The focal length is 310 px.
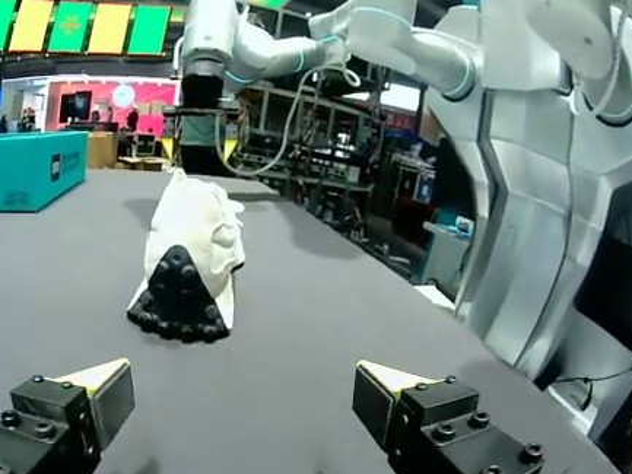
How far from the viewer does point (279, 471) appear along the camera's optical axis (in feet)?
0.436

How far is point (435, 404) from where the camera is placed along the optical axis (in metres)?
0.067

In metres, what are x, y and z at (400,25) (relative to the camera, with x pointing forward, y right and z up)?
(0.460, 0.176, 0.388)

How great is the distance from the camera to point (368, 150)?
3.003m

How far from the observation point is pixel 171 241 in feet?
0.666

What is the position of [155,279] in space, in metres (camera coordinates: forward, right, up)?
(0.201, -0.116, -0.030)

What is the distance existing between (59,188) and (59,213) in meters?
0.138

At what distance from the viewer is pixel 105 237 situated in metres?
0.371

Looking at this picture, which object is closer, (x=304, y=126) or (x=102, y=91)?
(x=304, y=126)

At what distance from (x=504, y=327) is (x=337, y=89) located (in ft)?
8.940

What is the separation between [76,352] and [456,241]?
1.267 metres

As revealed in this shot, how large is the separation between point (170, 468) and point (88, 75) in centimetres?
648.0

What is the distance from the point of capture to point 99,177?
29.93 inches

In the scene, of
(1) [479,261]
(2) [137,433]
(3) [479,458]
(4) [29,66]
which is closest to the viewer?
(3) [479,458]

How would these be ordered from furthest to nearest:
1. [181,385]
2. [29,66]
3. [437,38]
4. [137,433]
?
[29,66]
[437,38]
[181,385]
[137,433]

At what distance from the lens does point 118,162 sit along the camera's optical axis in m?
3.889

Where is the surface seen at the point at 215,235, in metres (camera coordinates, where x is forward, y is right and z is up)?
(0.221, -0.074, 0.001)

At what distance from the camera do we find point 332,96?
9.152ft

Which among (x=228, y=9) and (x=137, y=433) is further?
(x=228, y=9)

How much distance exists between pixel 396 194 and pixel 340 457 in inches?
195.01

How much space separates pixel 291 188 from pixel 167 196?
2.779 m

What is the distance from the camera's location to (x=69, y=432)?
0.145 ft

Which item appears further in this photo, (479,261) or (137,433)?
(479,261)
